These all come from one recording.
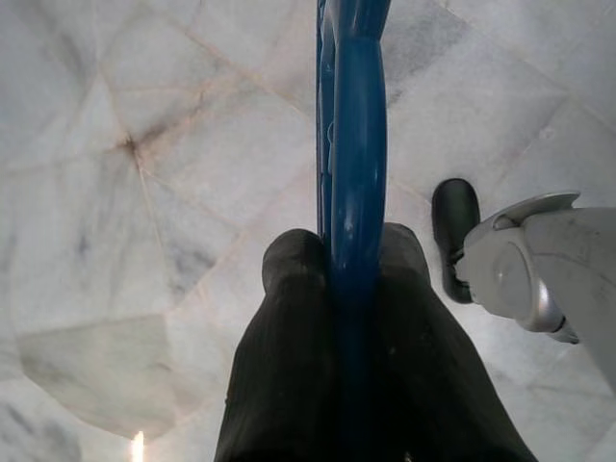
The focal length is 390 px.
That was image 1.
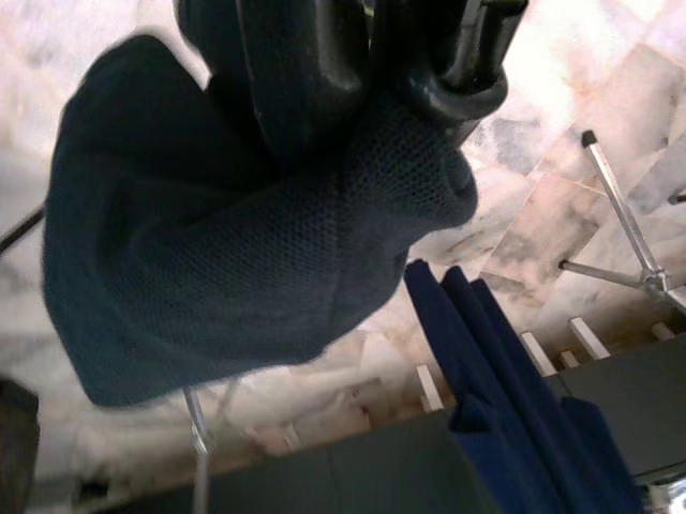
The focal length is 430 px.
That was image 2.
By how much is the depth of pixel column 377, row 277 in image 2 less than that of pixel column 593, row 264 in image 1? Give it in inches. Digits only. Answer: 4.5
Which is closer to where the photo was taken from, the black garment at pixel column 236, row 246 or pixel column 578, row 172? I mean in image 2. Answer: black garment at pixel column 236, row 246
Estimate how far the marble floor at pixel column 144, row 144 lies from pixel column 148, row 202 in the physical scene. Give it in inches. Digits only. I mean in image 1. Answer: 4.0
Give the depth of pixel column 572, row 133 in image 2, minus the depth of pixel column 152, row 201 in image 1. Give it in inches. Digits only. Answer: 11.4
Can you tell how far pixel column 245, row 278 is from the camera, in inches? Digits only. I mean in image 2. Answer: 2.7
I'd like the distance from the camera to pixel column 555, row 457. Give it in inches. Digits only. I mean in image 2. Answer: 24.7
